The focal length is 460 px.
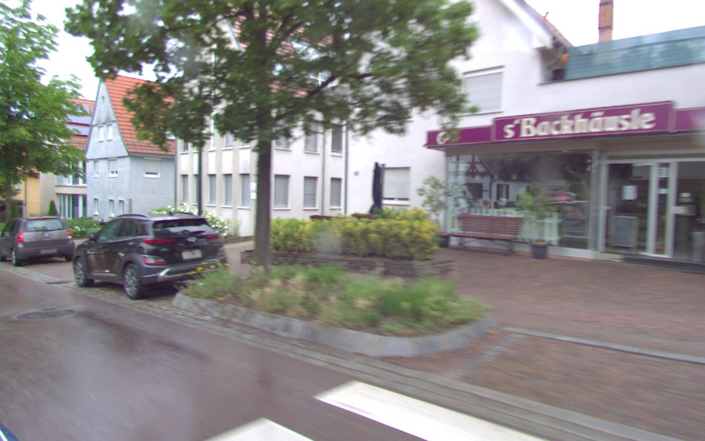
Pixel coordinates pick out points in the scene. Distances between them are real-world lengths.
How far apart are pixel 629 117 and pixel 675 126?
882mm

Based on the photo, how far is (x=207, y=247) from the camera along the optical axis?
9.23m

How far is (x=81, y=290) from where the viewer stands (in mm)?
10175

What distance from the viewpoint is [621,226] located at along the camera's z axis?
13.0 metres

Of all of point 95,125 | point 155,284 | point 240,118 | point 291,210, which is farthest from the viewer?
point 95,125

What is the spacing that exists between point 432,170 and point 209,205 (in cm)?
1408

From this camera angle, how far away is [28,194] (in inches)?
1875

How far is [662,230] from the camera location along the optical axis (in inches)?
485

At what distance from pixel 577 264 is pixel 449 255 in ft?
9.61

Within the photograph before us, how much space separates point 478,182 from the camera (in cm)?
1594

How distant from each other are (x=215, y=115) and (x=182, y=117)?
89cm

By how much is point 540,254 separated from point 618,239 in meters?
2.42

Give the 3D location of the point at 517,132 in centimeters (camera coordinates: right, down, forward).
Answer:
(409, -210, 1121)

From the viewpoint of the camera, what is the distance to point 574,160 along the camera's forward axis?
14.4 metres

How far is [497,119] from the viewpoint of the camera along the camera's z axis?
37.8 feet

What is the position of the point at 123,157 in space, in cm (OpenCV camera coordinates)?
(-1473, -395, 3055)

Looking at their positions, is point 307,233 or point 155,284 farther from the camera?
point 307,233

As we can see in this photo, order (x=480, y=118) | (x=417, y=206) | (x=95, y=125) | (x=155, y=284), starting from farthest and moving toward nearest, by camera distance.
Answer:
(x=95, y=125)
(x=417, y=206)
(x=480, y=118)
(x=155, y=284)

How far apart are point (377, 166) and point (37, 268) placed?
36.5 feet

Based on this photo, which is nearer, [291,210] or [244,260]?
[244,260]

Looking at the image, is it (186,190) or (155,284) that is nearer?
(155,284)

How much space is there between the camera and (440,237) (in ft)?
32.1

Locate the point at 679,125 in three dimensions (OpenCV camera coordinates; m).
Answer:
(6.49, -1.83, 8.87)
